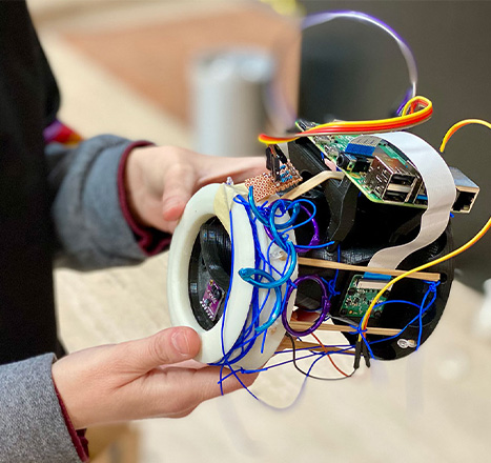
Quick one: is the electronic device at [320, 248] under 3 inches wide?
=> No.
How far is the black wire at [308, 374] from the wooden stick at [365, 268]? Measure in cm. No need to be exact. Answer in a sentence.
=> A straight line from the black wire at [308, 374] to the wooden stick at [365, 268] would be 9 centimetres long.
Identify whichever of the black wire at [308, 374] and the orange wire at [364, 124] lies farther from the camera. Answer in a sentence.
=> Between the black wire at [308, 374] and the orange wire at [364, 124], the object deeper in the scene is the black wire.
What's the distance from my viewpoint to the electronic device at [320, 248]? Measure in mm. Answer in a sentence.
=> The electronic device at [320, 248] appears at a camera distance of 424 millimetres.
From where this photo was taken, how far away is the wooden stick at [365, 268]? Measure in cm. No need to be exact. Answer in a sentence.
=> In this image, the depth of the wooden stick at [365, 268] is roughly 41 centimetres.
